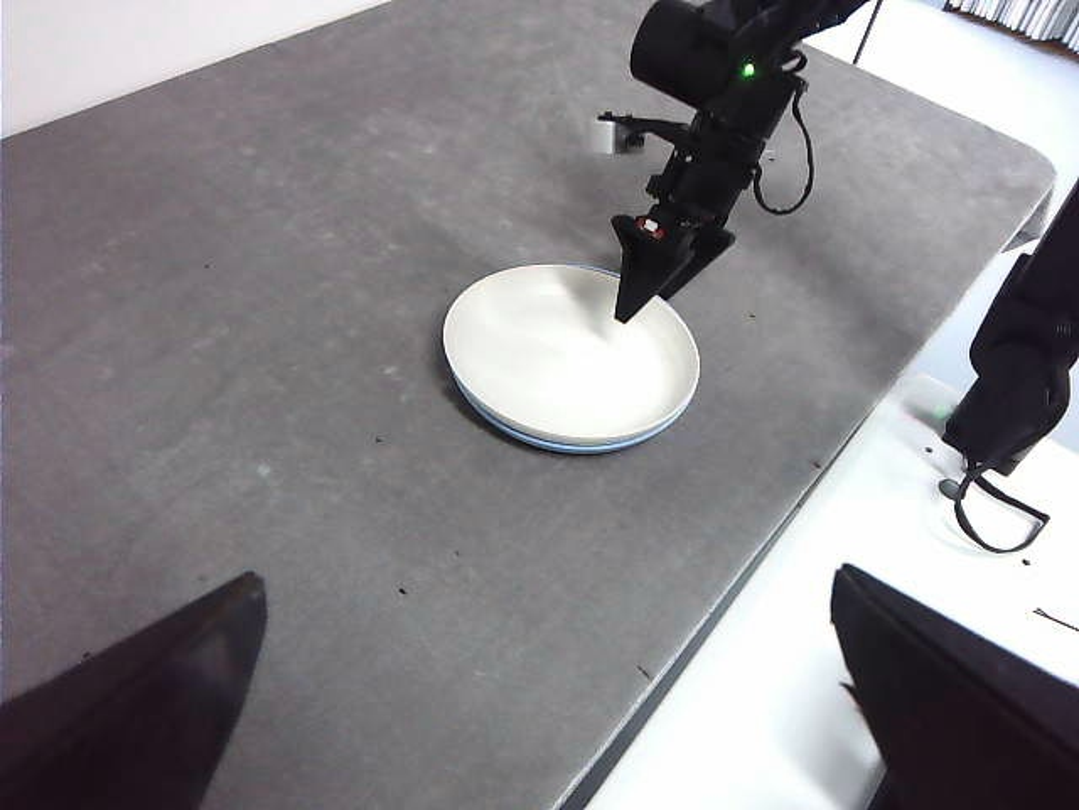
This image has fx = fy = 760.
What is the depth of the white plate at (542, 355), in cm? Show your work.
Physical span ≈ 19.7 cm
Opposite edges: (449, 357), (698, 357)
Span in pixels = 698 - 449 = 249 px
Depth = focal length * physical span / span in pixels = 760 * 19.7 / 249 = 60.1 cm
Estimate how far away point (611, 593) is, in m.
0.500
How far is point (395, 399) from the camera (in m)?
0.585
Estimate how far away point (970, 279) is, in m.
0.749
